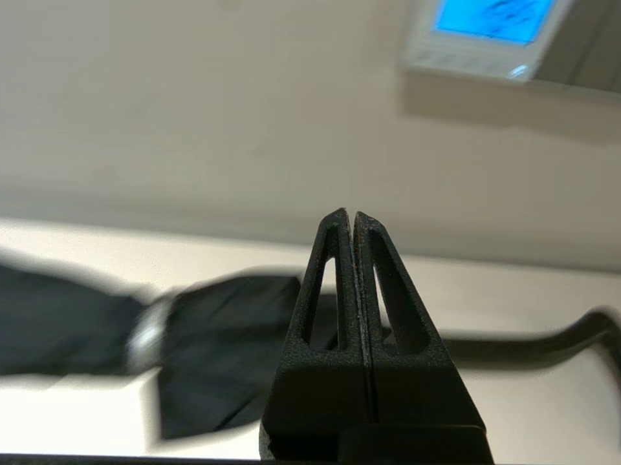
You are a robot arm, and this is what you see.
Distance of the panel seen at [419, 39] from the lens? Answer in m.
0.271 metres.
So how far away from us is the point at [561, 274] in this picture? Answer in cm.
I'd estimate 41.4 centimetres.
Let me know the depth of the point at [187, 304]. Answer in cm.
Looks like 27.3 centimetres.
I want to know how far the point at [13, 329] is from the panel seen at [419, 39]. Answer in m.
0.306 metres
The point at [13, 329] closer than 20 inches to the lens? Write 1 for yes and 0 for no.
1
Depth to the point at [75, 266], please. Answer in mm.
About 334 millimetres from the camera.
